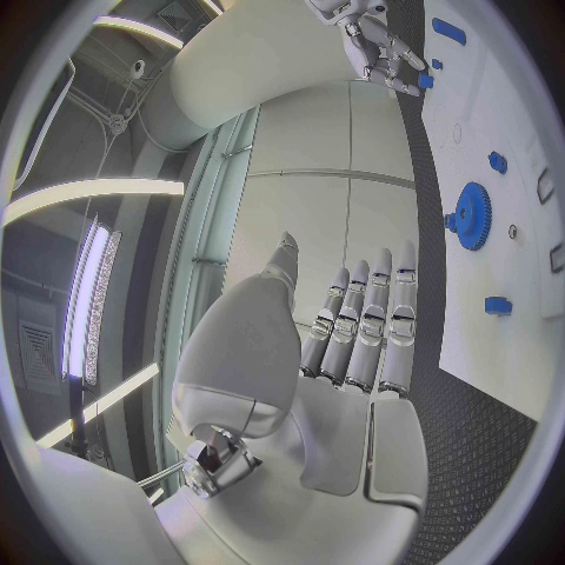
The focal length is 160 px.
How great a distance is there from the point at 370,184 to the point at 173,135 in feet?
7.493

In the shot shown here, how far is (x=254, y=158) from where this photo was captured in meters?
1.353

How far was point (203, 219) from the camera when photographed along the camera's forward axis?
6.247ft

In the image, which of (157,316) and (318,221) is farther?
(157,316)

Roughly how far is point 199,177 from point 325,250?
182.5 cm

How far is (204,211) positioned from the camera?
6.198 ft

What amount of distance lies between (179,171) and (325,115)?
78.81 inches

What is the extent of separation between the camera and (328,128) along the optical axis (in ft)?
3.626

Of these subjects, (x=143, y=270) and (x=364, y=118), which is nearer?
(x=364, y=118)

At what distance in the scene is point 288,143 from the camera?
4.039 feet

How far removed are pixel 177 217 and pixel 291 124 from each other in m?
1.533

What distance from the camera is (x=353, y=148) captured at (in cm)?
102.5

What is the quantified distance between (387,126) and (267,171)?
112.7 cm

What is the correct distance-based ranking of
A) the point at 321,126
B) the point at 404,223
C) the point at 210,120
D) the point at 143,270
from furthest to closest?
the point at 143,270
the point at 210,120
the point at 321,126
the point at 404,223

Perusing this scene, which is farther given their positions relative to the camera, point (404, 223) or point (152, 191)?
point (152, 191)

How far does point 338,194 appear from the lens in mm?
1057

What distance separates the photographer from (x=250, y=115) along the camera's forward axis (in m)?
1.818

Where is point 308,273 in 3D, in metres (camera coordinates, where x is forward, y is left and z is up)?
(1.103, -0.169, 0.067)

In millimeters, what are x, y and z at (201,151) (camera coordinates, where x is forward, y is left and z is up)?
(1644, 1098, 1422)

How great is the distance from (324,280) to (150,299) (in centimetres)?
215.9

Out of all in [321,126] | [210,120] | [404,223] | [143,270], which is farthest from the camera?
[143,270]

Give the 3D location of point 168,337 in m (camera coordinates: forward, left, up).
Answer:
(1.693, 1.505, -0.538)

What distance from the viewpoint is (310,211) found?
3.695 feet
